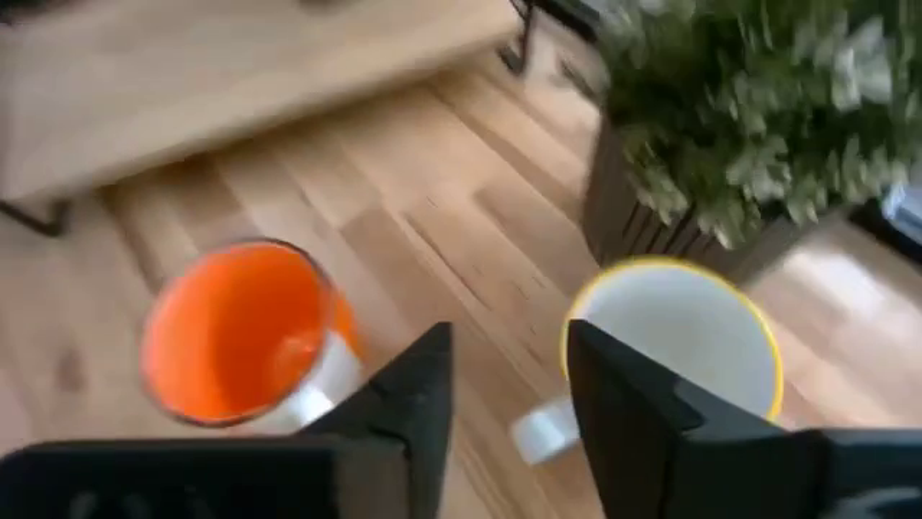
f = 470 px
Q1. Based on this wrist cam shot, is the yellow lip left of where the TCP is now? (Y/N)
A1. N.

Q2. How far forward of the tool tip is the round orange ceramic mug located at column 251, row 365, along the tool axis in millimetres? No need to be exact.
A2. 135

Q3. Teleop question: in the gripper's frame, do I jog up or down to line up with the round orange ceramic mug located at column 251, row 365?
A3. down

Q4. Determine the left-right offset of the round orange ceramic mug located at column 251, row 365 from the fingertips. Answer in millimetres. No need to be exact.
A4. left: 138

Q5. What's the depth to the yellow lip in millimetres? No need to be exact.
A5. 208

